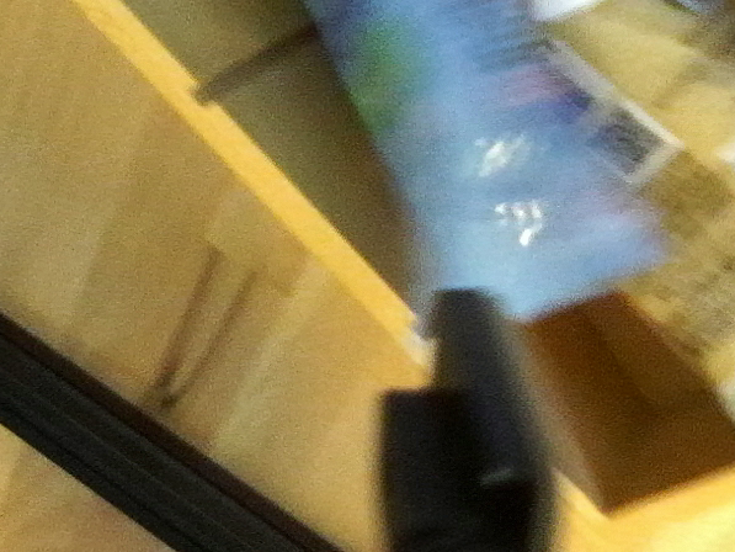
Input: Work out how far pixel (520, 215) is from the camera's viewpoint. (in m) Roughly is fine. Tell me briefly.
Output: Measured from the camera, pixel (520, 215) is 0.22 m away.
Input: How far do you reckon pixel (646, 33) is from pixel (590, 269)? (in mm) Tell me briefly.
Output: The distance of pixel (646, 33) from pixel (590, 269) is about 43 mm.
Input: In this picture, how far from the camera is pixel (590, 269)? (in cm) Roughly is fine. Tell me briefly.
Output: From where the picture was taken, pixel (590, 269) is about 22 cm away.
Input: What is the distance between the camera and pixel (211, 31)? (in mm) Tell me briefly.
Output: From the viewpoint of this photo, pixel (211, 31) is 243 mm away.
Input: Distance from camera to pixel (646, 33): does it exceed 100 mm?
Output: yes
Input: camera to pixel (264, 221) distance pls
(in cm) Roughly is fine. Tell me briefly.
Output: The range from the camera to pixel (264, 221) is 34 cm.
